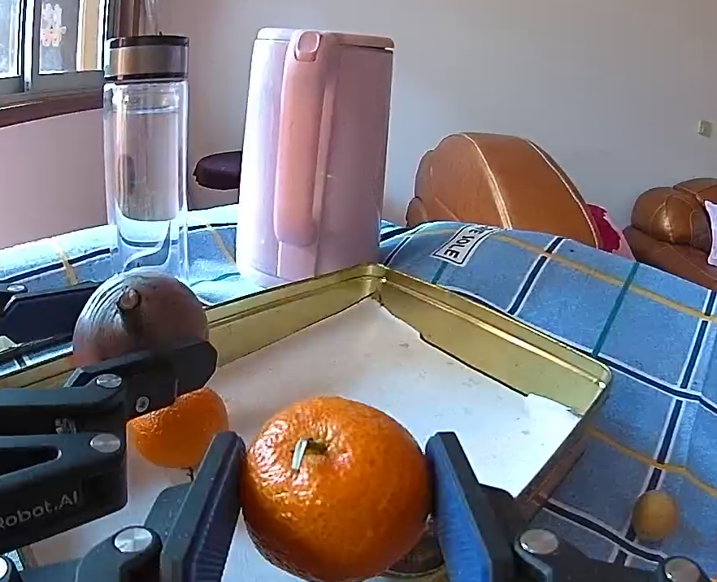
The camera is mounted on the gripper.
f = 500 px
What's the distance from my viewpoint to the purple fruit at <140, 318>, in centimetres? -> 15.1 cm
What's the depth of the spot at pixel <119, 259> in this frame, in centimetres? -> 36.1 cm
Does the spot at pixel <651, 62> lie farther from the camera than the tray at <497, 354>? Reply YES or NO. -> YES
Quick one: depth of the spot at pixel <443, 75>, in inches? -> 89.9 in
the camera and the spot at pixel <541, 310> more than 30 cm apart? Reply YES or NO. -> YES
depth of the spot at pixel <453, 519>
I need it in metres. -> 0.091 m
